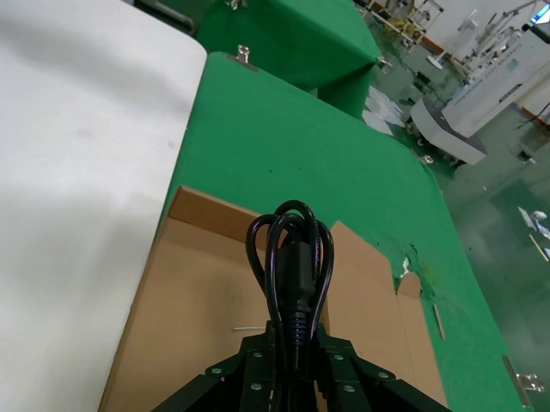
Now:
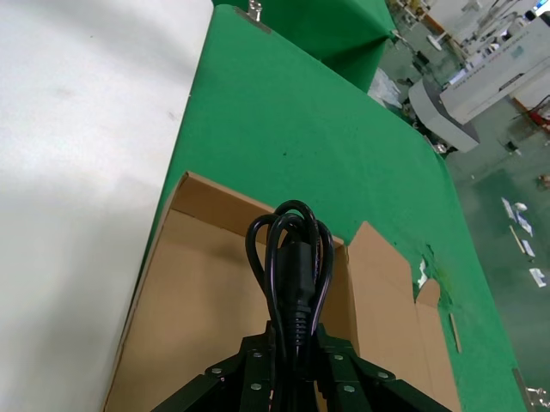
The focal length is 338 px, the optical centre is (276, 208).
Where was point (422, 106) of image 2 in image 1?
[424, 124]
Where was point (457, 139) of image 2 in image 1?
[463, 152]
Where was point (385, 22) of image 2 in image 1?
[370, 50]
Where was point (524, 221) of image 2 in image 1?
[545, 229]
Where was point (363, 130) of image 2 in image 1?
[347, 148]
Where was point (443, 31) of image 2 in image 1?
[443, 50]
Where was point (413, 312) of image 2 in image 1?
[394, 303]
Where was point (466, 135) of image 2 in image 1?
[471, 147]
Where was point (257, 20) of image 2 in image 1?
[245, 62]
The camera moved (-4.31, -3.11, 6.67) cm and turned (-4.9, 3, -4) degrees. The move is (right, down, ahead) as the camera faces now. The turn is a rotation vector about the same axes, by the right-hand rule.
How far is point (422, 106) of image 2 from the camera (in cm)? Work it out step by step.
Match in image 1: (424, 124)
Lens distortion: small
Without the rotation = (424, 124) rotated by (4.9, -3, 4) degrees = (413, 105)
Disparity in x = 413 - 422 = -9 px, too small to triangulate
Depth by eye ≈ 289.2 cm
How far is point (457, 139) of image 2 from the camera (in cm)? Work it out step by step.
Match in image 1: (463, 152)
Lens distortion: small
Without the rotation = (463, 152) rotated by (4.9, -3, 4) degrees = (448, 136)
Disparity in x = 448 - 457 = -9 px, too small to triangulate
Depth by eye ≈ 297.0 cm
